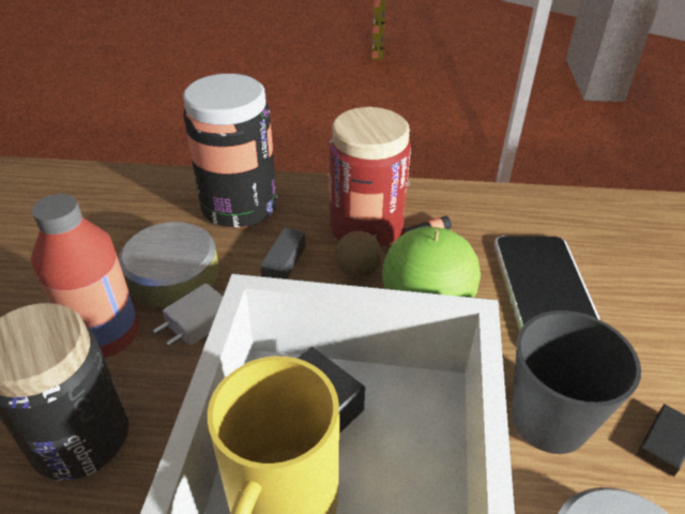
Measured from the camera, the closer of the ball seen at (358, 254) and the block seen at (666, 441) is the block.
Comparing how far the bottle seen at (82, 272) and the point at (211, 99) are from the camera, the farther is the point at (211, 99).
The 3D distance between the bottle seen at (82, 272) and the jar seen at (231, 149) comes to 18.0 cm.
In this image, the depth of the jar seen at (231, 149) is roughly 55.1 cm.
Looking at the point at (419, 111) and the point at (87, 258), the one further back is the point at (419, 111).
